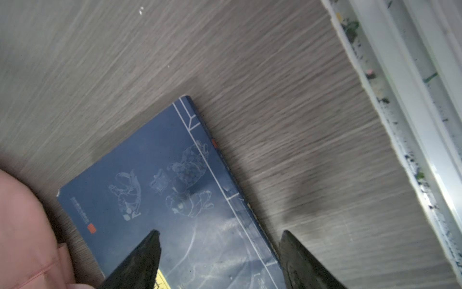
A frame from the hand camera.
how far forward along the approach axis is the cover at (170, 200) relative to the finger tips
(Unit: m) about 0.026 m
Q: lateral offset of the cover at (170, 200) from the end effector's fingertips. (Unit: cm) 3.5 cm to the left
